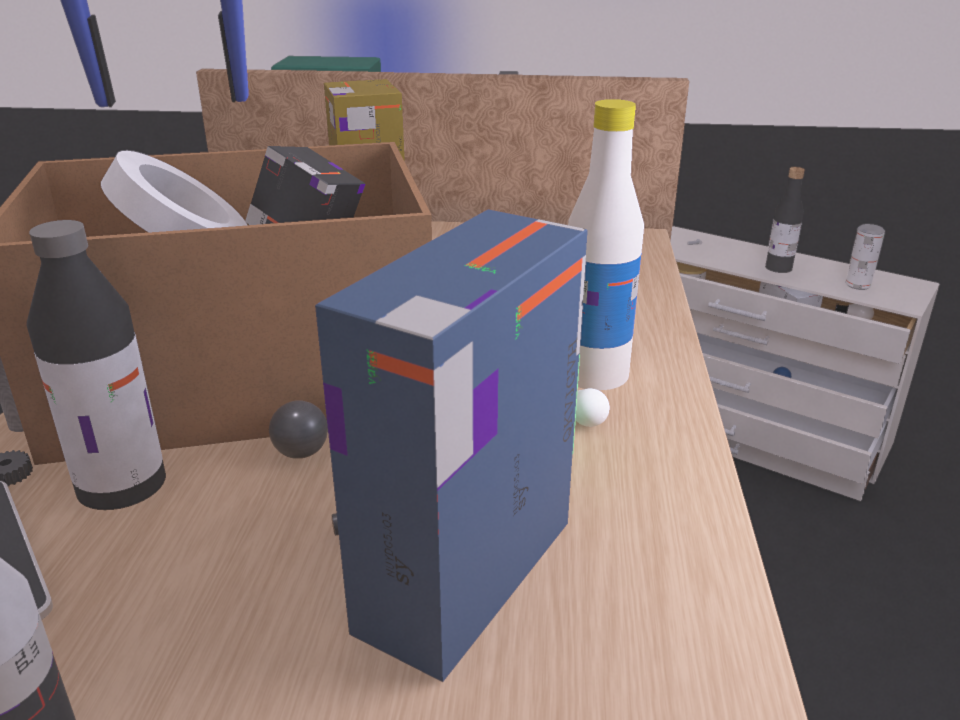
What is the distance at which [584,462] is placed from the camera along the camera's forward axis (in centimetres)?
62.5

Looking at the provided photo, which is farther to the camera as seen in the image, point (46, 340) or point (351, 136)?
point (351, 136)

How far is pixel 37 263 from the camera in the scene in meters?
0.553

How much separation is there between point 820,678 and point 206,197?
1304 millimetres

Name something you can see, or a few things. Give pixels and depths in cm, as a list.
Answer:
- box (302, 188): 62.6 cm

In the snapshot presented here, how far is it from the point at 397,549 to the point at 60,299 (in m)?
0.264

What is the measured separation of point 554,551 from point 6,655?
1.018 ft

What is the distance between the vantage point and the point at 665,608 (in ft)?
1.636

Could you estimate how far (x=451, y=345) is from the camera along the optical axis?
365 millimetres

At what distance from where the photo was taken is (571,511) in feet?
1.890

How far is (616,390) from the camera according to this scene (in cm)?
71.5

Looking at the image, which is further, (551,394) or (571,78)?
(571,78)

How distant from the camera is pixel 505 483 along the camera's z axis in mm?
455

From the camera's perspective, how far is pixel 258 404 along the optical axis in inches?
25.10

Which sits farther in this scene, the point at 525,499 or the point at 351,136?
the point at 351,136

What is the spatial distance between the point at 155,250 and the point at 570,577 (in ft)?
1.133

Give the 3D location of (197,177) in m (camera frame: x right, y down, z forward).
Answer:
(-0.247, -0.159, 0.738)

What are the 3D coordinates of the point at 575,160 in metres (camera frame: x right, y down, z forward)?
(0.119, -0.249, 1.054)
